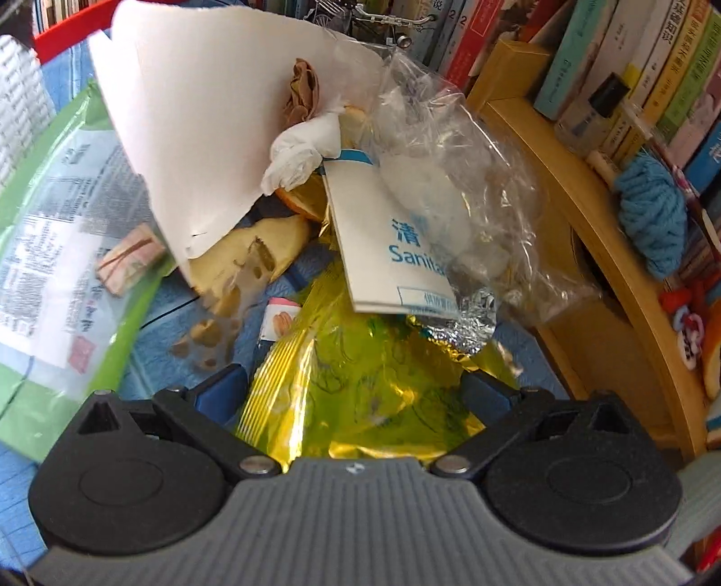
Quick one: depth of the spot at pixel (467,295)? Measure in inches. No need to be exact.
roughly 6 inches
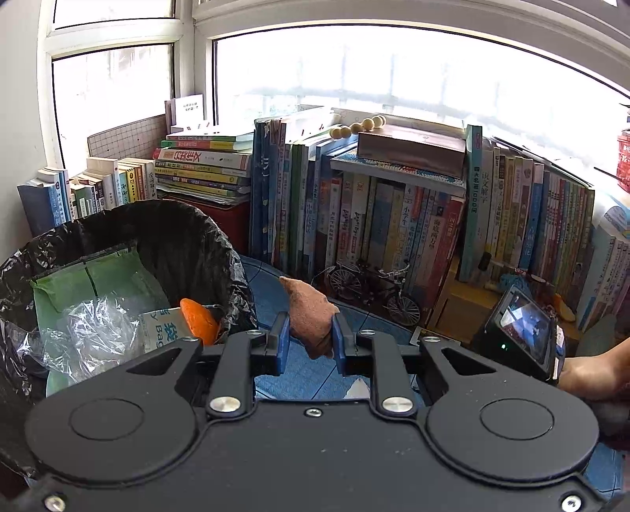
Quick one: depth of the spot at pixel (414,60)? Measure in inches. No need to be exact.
roughly 20 inches
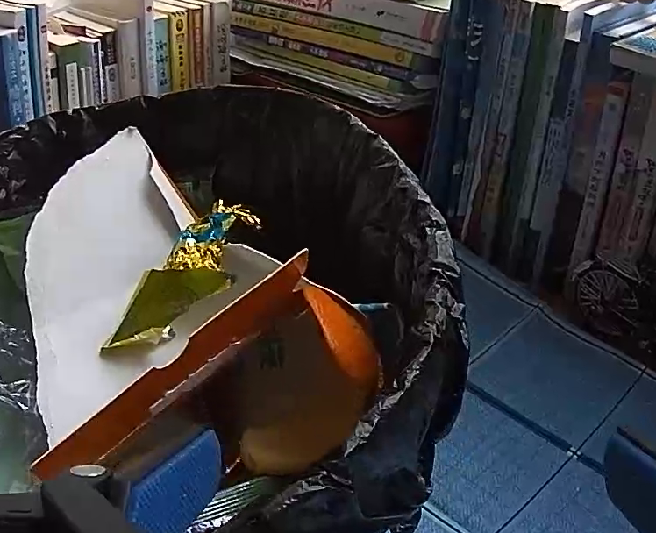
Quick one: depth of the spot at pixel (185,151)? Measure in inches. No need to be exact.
roughly 14 inches
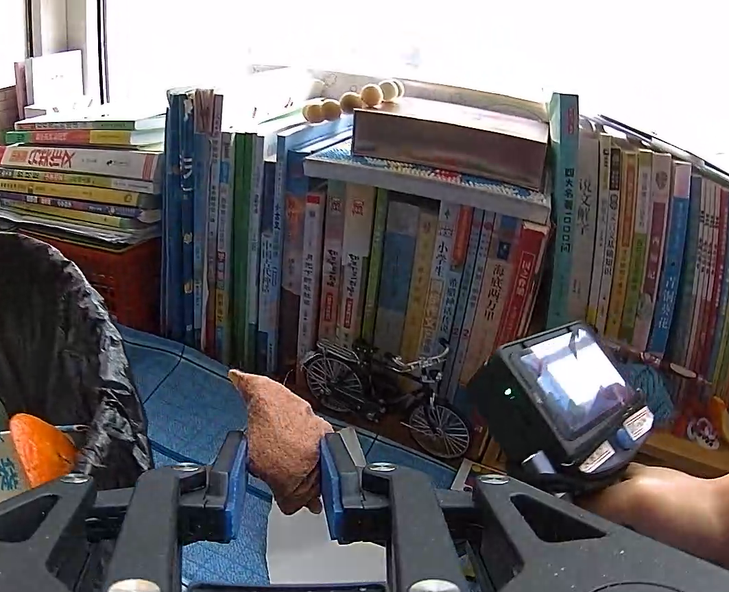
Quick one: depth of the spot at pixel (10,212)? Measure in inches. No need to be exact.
roughly 20 inches
